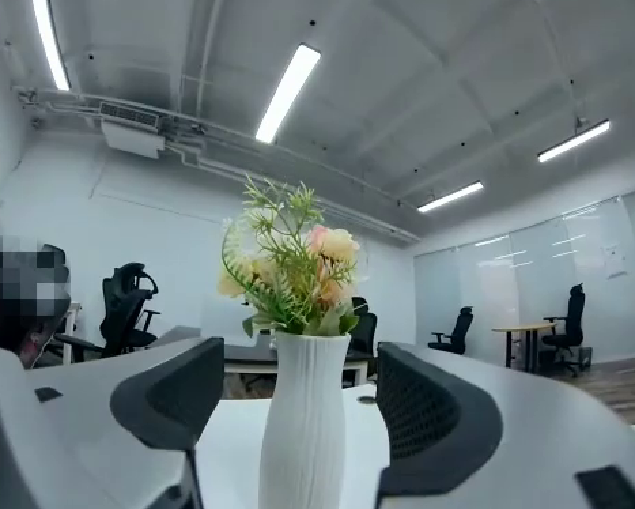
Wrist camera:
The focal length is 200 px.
how far away is the surface at (200, 121) from the camera in this shot
In meters, please. Round it. Tell me briefly. Answer: 2.0 meters.
Would you say the surface at (283, 135) lies more than 4 meters from where the camera is? Return a boolean. Answer: false
Would you say the surface at (388, 245) sits under 8.5 meters away from the camera? Return a boolean. Answer: true
between the surface at (441, 323) and the surface at (423, 131) which is further from camera
Tell me briefly. Answer: Probably the surface at (441, 323).
Please verify whether the lens is less than 10 meters from the surface at (384, 226). Return a boolean. Answer: true
Let me know the depth of the surface at (370, 225). In meters, please. Round it. Tell me briefly. Answer: About 4.2 meters from the camera.
